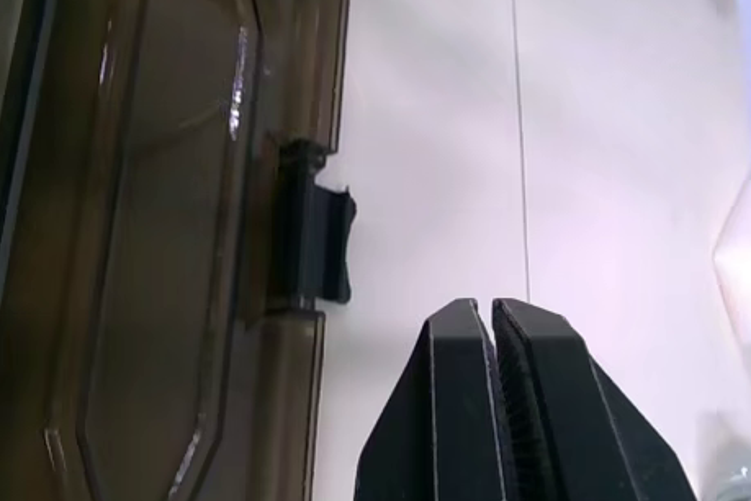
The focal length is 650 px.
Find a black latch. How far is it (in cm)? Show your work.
Location: (313, 215)
Edges: (310, 306), (319, 146)
Size in the image = √((319 - 310)² + (306 - 146)²) = 160 px
Actual size ≈ 4.8 cm
Distance from the camera = focal length × actual size / size in the image = 650 × 4.8 / 160 = 19.5 cm
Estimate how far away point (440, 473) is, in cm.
6.1
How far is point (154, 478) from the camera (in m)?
0.149
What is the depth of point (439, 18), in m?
0.272
